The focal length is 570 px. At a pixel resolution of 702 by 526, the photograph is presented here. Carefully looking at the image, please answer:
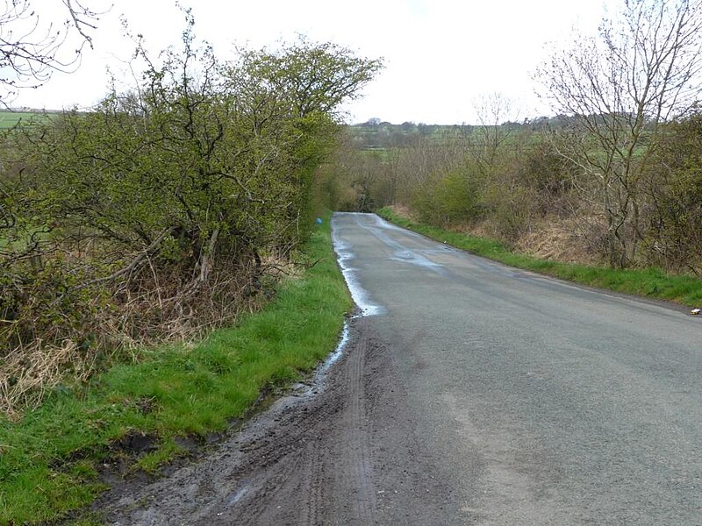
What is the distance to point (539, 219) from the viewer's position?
27.3 meters

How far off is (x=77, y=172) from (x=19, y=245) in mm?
2858

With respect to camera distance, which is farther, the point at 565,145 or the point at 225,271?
the point at 565,145

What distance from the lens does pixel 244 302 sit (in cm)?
1051

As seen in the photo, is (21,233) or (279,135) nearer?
(21,233)

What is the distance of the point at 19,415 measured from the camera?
5.07 m

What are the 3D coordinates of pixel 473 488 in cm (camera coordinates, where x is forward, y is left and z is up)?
(435, -94, -173)

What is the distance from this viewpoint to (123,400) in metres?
5.63

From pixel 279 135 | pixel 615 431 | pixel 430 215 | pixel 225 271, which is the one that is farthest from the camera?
pixel 430 215

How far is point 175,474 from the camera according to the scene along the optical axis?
4750mm

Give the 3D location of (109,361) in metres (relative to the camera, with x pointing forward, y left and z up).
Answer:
(6.57, 2.80, -1.14)

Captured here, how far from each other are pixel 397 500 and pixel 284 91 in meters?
16.0

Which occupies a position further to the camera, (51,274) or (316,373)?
(316,373)

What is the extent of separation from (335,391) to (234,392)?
1.32m

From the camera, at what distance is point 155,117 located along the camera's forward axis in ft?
31.0

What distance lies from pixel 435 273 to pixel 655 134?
778 centimetres

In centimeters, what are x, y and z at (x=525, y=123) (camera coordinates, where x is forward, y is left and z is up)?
(3300, -1014, 815)

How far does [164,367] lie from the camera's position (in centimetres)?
668

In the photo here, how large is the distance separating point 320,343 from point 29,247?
4.49 m

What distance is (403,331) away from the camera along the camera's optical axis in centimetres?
1051

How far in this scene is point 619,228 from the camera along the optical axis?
17.4 m

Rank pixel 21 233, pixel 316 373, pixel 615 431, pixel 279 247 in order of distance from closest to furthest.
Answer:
pixel 615 431 → pixel 21 233 → pixel 316 373 → pixel 279 247

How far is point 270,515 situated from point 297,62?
18399 mm
